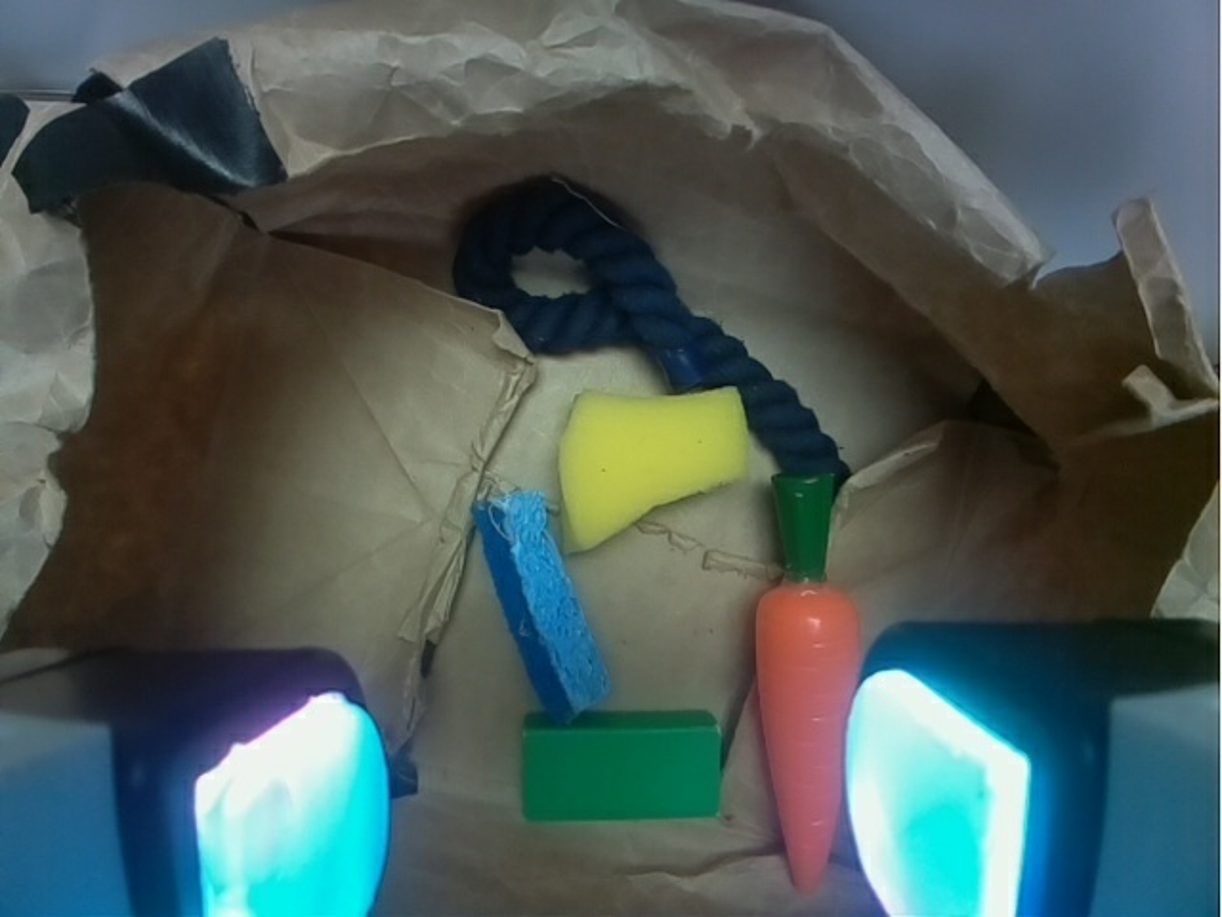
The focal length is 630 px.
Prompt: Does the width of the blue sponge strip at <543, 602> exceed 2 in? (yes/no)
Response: no

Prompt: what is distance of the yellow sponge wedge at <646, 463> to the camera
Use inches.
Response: 6.9 in

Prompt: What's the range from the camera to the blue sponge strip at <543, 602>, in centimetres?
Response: 17.5 cm

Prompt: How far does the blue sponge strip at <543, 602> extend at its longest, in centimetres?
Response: 6.6 cm

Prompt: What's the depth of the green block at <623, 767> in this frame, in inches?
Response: 7.4 in

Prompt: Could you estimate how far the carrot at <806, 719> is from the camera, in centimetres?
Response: 17.3 cm

